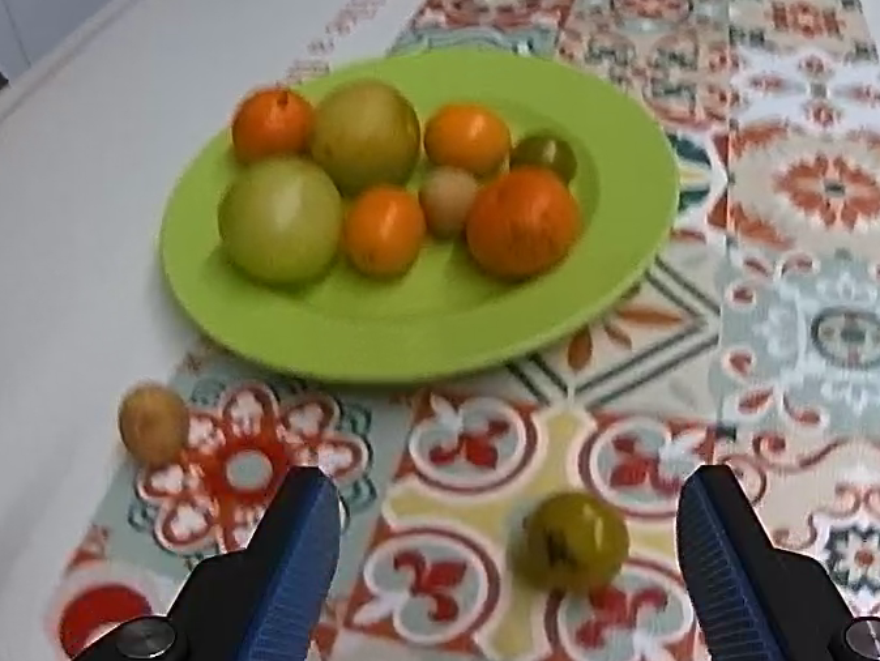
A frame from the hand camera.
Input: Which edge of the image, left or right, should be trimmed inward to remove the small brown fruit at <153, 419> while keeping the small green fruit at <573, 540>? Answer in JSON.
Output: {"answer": "left"}
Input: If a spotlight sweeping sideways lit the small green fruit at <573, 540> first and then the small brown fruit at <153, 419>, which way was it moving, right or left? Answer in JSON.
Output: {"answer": "left"}
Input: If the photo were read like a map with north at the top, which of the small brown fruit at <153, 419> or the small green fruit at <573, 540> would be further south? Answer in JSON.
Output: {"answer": "the small green fruit"}
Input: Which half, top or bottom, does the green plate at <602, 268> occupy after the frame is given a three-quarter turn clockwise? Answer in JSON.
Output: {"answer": "top"}
